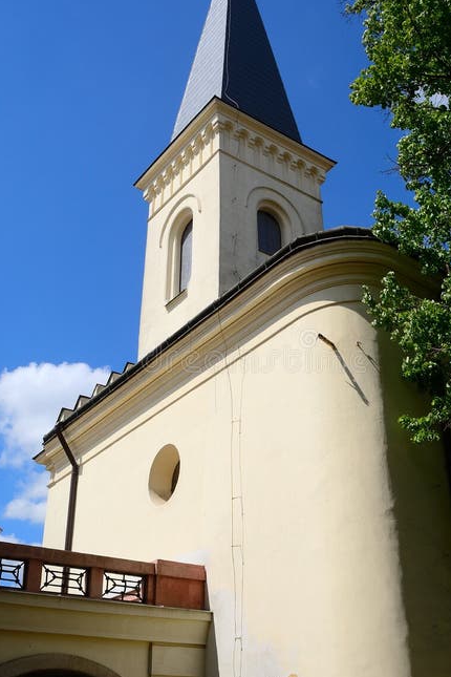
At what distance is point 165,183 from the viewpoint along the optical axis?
19.8 meters

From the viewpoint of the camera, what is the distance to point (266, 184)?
61.0 ft

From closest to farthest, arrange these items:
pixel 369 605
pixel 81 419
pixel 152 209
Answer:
pixel 369 605
pixel 81 419
pixel 152 209

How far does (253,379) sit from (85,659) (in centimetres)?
471

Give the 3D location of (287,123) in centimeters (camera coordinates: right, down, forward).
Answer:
(169, -580, 2051)

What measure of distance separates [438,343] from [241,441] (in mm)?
3739

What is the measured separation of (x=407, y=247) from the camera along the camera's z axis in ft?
33.0

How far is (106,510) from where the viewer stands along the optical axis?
1506cm

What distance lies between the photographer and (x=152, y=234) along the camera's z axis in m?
19.7

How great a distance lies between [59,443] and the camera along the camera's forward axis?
17.5 meters

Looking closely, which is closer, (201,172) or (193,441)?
(193,441)

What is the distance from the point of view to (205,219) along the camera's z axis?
17.5 m

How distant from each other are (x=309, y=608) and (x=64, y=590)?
361 cm

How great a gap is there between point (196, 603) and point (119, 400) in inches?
198

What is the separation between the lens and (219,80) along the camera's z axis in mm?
19745

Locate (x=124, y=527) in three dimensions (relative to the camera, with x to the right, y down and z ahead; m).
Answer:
(-1.90, 3.55, 14.30)

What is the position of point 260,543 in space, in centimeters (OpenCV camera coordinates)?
(51, 294, 1085)

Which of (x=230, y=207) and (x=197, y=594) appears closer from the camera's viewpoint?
(x=197, y=594)

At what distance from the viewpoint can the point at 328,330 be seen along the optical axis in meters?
11.1

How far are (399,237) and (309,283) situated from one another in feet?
5.89

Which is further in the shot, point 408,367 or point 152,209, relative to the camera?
point 152,209

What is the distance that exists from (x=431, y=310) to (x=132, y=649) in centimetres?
616

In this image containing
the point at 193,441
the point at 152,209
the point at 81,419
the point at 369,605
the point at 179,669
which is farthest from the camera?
the point at 152,209
